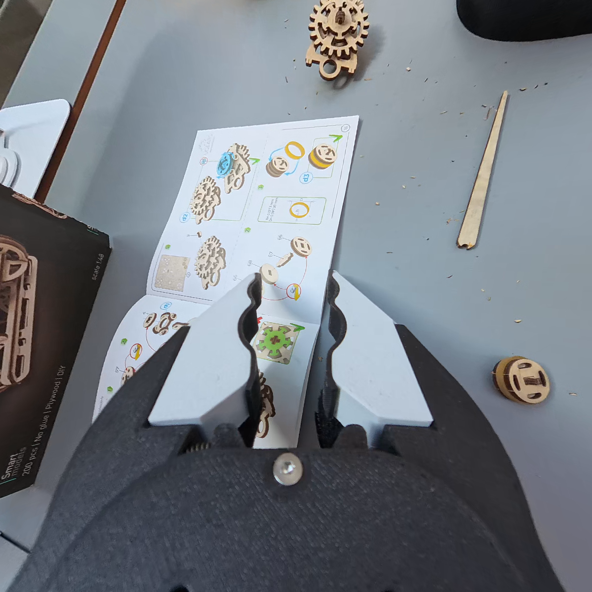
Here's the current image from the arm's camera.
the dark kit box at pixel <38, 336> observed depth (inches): 6.9
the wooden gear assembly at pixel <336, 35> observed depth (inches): 7.0
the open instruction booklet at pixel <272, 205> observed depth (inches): 7.2
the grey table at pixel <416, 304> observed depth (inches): 5.6
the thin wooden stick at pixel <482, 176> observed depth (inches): 5.7
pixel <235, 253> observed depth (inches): 7.0
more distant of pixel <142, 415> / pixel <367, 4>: pixel <367, 4>
